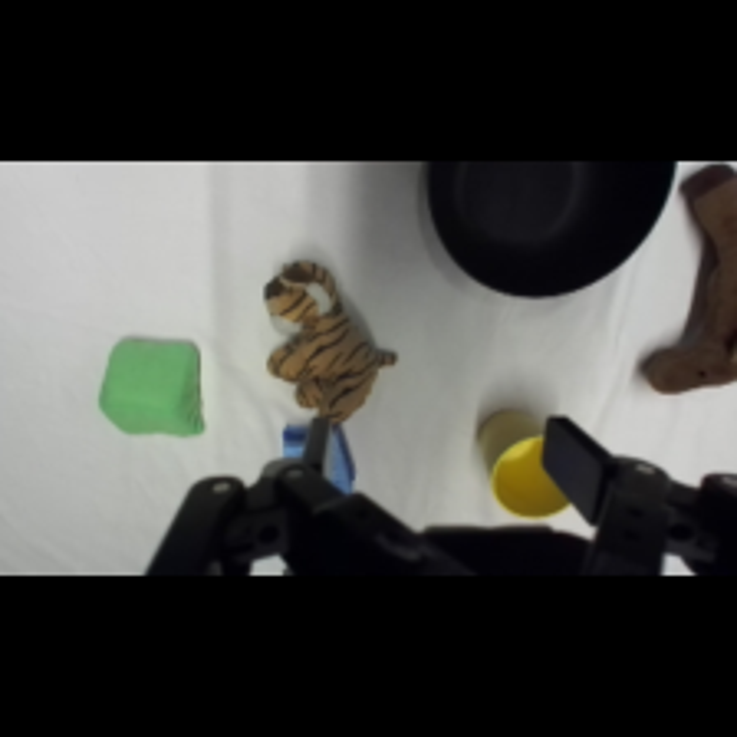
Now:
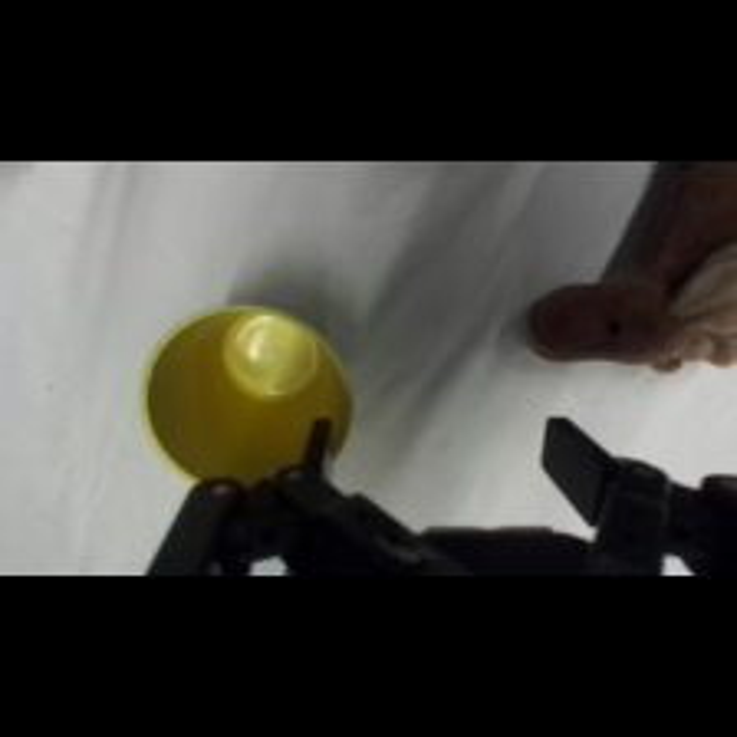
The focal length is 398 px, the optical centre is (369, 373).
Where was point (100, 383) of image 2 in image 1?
[418, 475]
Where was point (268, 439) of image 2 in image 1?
[524, 481]
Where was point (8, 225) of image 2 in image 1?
[365, 417]
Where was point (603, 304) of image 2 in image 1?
[689, 362]
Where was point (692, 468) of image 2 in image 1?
out of view
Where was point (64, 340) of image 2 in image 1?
[398, 460]
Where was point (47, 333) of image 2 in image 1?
[390, 459]
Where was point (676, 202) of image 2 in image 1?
[713, 293]
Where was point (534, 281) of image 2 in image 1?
[640, 348]
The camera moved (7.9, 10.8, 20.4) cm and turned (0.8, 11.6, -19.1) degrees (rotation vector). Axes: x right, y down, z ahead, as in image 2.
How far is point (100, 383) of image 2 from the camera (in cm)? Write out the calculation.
Match in image 1: (418, 475)
Lens distortion: small
With the camera's turn undone = (418, 475) rotated by (-0.8, -11.6, 19.1) degrees = (301, 478)
Disparity in x = 301 − 100 = 201 px
Pixels from centre = 301 − 369 = -68 px
Depth = (focal length × move right − pixels from centre × move ahead) / disparity = (398 × 7.9 − (-68) × 20.4) / 201 = (3144.2 − (-1387.2)) / 201 = 4531.4 / 201 = 22.5 cm
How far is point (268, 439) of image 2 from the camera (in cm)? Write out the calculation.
Match in image 1: (524, 481)
Lens distortion: small
With the camera's turn undone = (524, 481) rotated by (-0.8, -11.6, 19.1) degrees = (397, 512)
Disparity in x = 397 − 268 = 129 px
Pixels from centre = 397 − 369 = 28 px
Depth = (focal length × move right − pixels from centre × move ahead) / disparity = (398 × 7.9 − 28 × 20.4) / 129 = (3144.2 − 571.2) / 129 = 2573 / 129 = 19.9 cm
